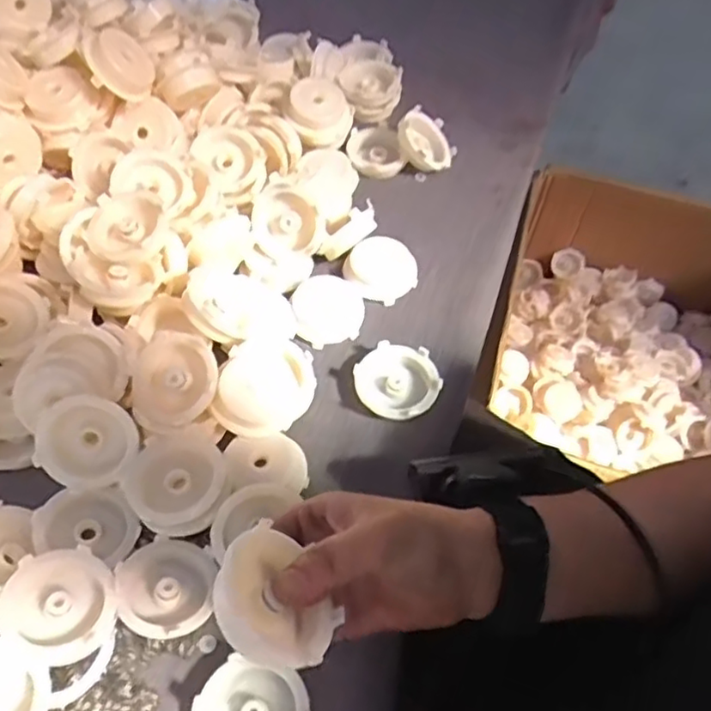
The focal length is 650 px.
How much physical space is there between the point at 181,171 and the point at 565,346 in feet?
2.268

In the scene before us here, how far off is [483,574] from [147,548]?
0.186 m

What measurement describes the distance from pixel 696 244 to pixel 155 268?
0.912 meters

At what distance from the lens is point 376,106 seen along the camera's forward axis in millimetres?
589

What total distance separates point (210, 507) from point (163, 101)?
1.049ft

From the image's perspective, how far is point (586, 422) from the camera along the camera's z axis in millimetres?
903

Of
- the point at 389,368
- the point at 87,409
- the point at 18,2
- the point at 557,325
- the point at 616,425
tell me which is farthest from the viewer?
the point at 557,325

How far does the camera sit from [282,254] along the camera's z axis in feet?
1.551

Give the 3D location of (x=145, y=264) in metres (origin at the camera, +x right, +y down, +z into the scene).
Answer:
(-0.139, -0.060, 0.432)

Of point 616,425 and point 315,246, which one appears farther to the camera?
point 616,425

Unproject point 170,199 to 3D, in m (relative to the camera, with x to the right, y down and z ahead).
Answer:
(-0.134, -0.113, 0.474)

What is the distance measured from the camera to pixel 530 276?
1.169 meters

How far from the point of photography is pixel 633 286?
1121 millimetres

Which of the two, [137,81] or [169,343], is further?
[137,81]

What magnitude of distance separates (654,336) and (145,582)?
947 millimetres

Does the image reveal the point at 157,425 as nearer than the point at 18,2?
Yes

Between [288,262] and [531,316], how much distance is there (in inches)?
28.16

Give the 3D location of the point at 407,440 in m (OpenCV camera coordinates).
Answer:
(0.034, 0.055, 0.422)

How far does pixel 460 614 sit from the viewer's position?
30.2 cm

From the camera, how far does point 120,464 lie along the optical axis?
37.3 cm

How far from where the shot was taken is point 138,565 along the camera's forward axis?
0.358 m

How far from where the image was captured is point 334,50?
59.1cm

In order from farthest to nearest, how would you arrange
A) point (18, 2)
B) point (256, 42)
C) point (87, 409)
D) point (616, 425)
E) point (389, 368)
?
point (616, 425)
point (256, 42)
point (18, 2)
point (389, 368)
point (87, 409)
